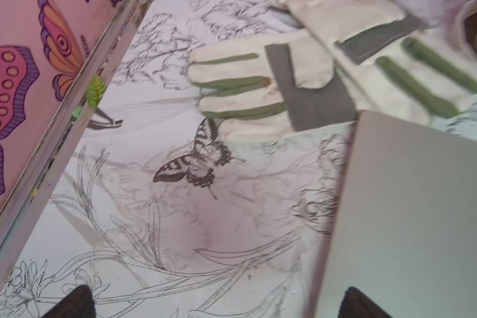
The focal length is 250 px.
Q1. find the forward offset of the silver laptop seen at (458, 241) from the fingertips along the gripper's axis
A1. 9.1 centimetres

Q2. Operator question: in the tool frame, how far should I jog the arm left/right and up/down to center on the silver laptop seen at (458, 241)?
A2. 19.7 centimetres to the right; 6.0 centimetres down

